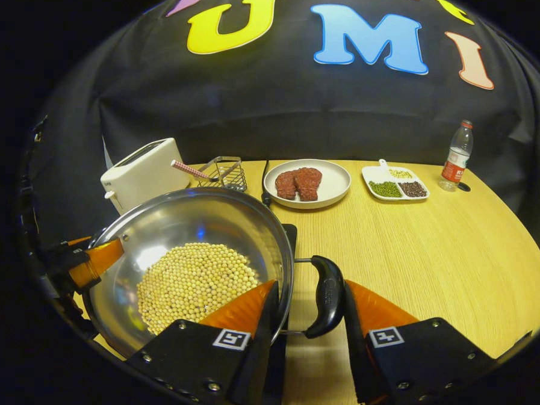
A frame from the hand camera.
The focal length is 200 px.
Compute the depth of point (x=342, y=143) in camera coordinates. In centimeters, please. 54.5 cm, roughly.
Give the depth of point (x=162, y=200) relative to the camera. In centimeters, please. Looks like 26.0 cm.
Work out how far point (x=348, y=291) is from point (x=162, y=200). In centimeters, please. roughly 27.2 cm
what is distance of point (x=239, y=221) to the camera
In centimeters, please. 24.0 cm.
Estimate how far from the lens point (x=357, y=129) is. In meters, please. Roughly 0.499 m from the viewpoint.
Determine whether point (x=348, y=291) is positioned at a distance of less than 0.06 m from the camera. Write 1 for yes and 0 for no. 0
